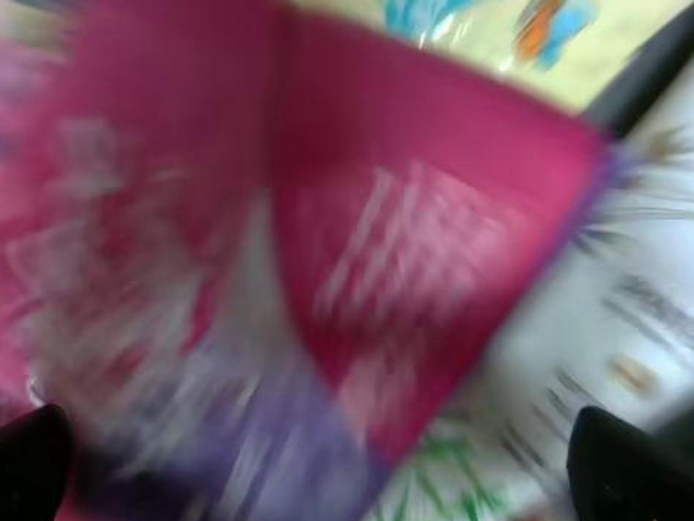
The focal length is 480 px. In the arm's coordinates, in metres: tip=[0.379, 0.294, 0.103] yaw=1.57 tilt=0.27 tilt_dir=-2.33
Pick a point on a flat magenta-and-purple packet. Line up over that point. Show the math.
Flat magenta-and-purple packet: pixel (281, 293)
Where the gripper would land: (327, 376)
Error right in the image ~ -0.012 m
Error up in the image ~ 0.020 m
Image right, in the arm's axes = (cos(yaw), sin(yaw)) = (cos(1.57), sin(1.57)) = (0.001, 1.000)
Image up, in the arm's axes = (-sin(yaw), cos(yaw)) = (-1.000, 0.001)
Move = error right * image right + error up * image up = -0.012 * (0.001, 1.000) + 0.020 * (-1.000, 0.001) = (-0.020, -0.012) m
Target = tip + move = (0.379, 0.294) + (-0.020, -0.012) = (0.359, 0.282) m
Distance to move = sqrt((-0.020)**2 + (-0.012)**2) = 0.023 m
Already lined up (within 0.02 m)? 0.023 >= 0.02, so no
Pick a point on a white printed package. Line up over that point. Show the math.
White printed package: pixel (662, 322)
Where the gripper would land: (327, 376)
Error right in the image ~ 0.082 m
Error up in the image ~ 0.014 m
Image right, in the arm's axes = (cos(yaw), sin(yaw)) = (cos(1.57), sin(1.57)) = (0.001, 1.000)
Image up, in the arm's axes = (-sin(yaw), cos(yaw)) = (-1.000, 0.001)
Move = error right * image right + error up * image up = 0.082 * (0.001, 1.000) + 0.014 * (-1.000, 0.001) = (-0.014, 0.082) m
Target = tip + move = (0.379, 0.294) + (-0.014, 0.082) = (0.365, 0.376) m
Distance to move = sqrt((-0.014)**2 + 0.082**2) = 0.083 m
Already lined up (within 0.02 m)? 0.083 >= 0.02, so no
